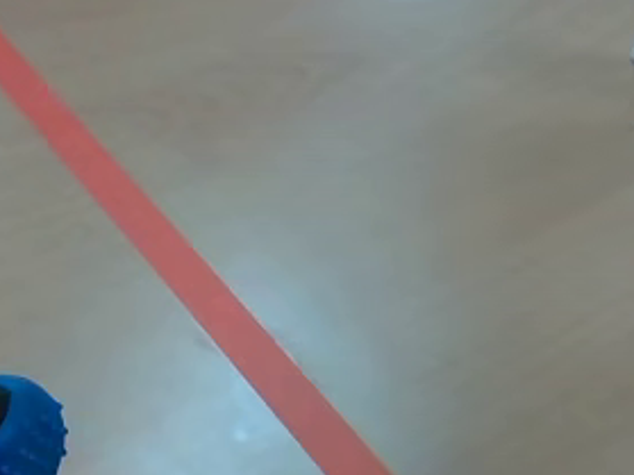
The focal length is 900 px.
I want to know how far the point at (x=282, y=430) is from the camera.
roughly 30.8 centimeters
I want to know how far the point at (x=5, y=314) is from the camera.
roughly 33.0 centimeters
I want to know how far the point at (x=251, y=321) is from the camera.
roughly 34.0 centimeters
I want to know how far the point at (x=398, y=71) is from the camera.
roughly 45.3 centimeters
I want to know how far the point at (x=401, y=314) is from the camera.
roughly 35.0 centimeters
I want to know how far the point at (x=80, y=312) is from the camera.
roughly 33.4 centimeters
